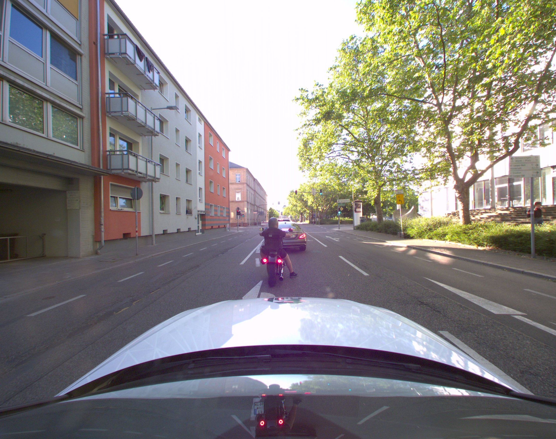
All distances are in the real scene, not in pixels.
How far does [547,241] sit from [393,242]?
6.30 m

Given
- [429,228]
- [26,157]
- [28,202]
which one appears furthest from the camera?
[429,228]

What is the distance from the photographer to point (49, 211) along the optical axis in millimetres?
9091

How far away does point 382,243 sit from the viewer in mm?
13036

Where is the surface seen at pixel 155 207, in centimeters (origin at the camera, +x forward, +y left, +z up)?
(1370, 834, 68)

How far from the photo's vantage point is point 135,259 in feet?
29.4

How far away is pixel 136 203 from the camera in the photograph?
12312mm

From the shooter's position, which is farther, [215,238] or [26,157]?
[215,238]

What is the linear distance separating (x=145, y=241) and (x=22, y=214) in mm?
5041

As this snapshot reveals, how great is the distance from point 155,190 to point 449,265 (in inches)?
623

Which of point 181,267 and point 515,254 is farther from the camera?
point 515,254

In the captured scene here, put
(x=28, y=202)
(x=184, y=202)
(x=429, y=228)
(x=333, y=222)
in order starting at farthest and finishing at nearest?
1. (x=333, y=222)
2. (x=184, y=202)
3. (x=429, y=228)
4. (x=28, y=202)

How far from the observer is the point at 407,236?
1455cm

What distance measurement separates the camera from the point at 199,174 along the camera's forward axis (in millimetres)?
20979

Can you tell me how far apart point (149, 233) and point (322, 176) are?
18317 millimetres

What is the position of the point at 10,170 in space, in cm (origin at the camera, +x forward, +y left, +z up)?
(707, 923, 161)

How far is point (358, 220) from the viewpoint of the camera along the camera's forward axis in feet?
104

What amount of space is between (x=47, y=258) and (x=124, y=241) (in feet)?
9.38

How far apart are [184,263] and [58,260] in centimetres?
507

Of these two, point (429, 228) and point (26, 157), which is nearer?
point (26, 157)

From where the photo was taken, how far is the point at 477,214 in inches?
713

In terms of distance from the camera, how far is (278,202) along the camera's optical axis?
171 feet

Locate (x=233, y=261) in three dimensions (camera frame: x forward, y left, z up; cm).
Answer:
(790, 186, -161)
